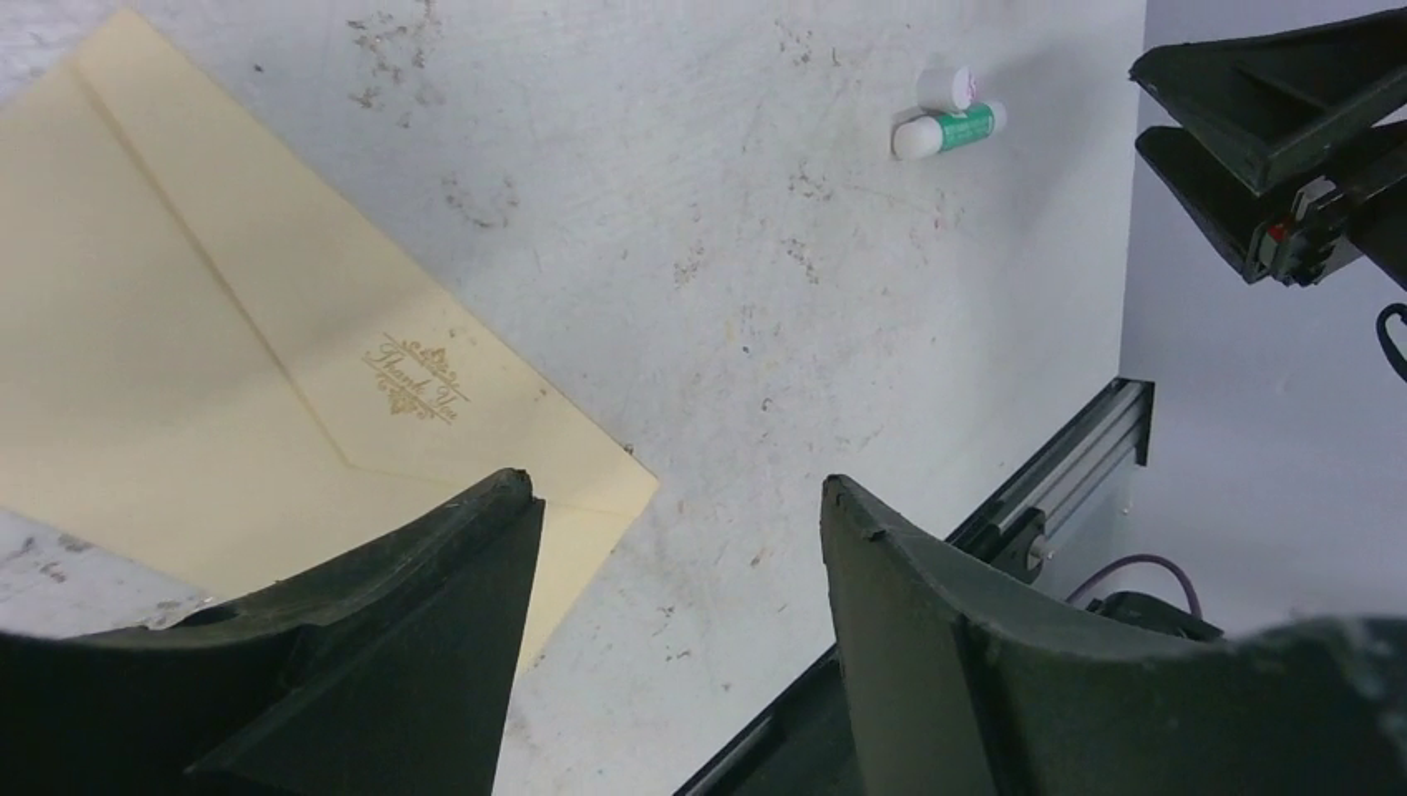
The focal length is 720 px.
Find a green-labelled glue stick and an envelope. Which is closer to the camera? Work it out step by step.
Green-labelled glue stick: at (934, 133), depth ≈ 34.1 cm
Envelope: at (266, 397), depth ≈ 20.1 cm
Depths: 20.1 < 34.1
Closer to the camera: envelope
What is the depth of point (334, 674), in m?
0.070
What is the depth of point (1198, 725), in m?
0.040
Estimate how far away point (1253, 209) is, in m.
0.311
